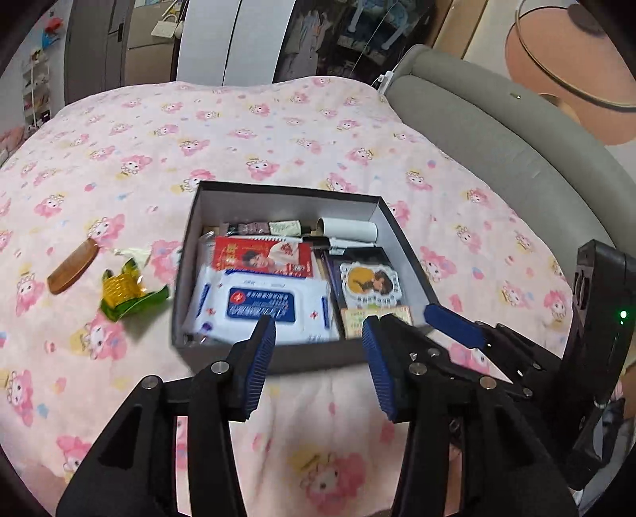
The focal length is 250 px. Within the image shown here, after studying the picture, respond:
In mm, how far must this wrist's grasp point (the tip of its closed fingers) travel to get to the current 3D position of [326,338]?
131

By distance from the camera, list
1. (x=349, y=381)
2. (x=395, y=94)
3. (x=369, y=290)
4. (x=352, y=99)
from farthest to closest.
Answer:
1. (x=395, y=94)
2. (x=352, y=99)
3. (x=369, y=290)
4. (x=349, y=381)

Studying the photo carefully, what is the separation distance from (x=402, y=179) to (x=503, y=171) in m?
0.401

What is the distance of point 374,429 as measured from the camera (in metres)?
0.238

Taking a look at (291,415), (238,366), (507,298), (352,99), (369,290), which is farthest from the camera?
(352,99)

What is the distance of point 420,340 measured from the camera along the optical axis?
0.412 feet

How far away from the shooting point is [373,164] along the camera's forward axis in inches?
24.72

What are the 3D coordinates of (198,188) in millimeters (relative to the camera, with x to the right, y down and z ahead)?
(-161, -97, 298)

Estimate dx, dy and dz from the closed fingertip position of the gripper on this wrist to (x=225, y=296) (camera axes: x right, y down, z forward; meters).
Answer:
(-0.101, 0.006, 0.126)

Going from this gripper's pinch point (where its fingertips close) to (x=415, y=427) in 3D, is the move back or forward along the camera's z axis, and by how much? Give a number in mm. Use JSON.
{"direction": "back", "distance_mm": 80}

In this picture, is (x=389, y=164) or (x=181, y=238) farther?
(x=389, y=164)

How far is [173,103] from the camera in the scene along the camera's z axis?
25.08 inches

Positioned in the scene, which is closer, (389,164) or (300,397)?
(300,397)

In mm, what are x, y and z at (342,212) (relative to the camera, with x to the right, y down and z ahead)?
(45, -79, 405)

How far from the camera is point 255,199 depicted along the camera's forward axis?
349 millimetres

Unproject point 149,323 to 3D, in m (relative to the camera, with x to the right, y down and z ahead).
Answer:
(-0.215, 0.082, 0.254)

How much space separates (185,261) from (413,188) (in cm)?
54.4

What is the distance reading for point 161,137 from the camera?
1.666 feet

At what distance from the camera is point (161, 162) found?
447 millimetres

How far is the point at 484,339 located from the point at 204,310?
0.260 metres

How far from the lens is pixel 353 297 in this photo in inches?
12.25

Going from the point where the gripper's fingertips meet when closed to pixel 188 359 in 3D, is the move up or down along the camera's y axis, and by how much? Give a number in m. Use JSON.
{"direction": "down", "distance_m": 0.059}

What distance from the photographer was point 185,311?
0.222 meters

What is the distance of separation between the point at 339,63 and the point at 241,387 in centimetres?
220.6

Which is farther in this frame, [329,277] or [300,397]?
[329,277]

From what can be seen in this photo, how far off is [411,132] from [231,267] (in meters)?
0.739

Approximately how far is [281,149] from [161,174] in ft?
1.042
